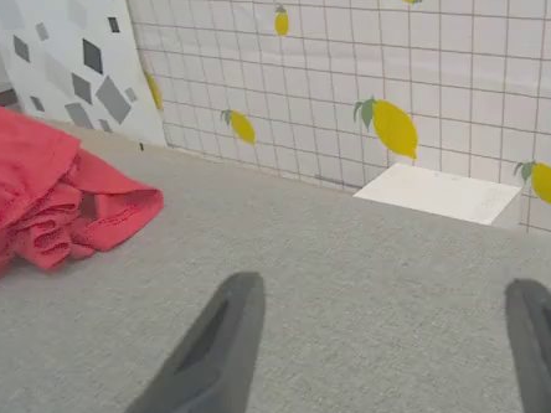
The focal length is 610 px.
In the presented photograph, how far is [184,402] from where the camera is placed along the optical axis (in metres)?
0.08

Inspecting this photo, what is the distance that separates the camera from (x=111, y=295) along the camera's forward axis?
0.35 meters

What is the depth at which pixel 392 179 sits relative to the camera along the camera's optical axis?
0.95 metres

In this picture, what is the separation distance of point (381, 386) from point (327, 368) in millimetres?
28

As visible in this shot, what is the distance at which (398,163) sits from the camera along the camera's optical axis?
3.247ft

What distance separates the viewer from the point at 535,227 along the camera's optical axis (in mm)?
866

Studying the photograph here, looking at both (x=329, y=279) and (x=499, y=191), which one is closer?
(x=329, y=279)

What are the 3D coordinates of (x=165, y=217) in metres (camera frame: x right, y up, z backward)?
(-0.073, -0.008, -0.440)

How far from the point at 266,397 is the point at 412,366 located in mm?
66

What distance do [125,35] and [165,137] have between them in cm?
21.5

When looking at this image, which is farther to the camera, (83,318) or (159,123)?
(159,123)

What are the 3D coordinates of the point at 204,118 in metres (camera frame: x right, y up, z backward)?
(-0.132, 0.172, -1.246)

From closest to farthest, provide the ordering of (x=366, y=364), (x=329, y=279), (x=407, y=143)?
(x=366, y=364), (x=329, y=279), (x=407, y=143)

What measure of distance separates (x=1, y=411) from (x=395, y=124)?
2.547 ft

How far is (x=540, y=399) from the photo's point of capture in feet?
0.27

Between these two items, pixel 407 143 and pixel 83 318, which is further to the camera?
pixel 407 143

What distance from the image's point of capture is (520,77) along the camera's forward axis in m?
0.80

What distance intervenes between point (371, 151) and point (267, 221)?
2.075 ft

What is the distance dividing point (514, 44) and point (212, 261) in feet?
1.95

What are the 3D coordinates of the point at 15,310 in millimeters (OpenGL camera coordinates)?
(-141, -58, -358)

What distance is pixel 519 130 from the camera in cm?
82.9

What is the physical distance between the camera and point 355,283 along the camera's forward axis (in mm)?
331

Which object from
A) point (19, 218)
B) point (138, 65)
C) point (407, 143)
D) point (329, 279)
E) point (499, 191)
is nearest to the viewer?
point (329, 279)
